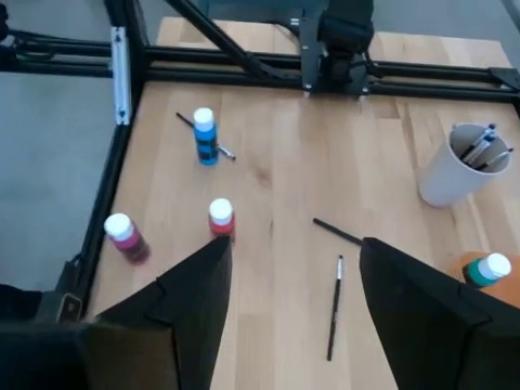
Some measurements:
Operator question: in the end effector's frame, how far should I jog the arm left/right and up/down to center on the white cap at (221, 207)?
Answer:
6.5 cm left, then 10.8 cm down
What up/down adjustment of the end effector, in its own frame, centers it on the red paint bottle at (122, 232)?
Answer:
12.7 cm down
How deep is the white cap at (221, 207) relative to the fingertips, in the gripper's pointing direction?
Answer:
28.8 cm
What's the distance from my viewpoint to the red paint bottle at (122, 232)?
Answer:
39.7 cm
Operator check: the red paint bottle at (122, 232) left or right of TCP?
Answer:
Left
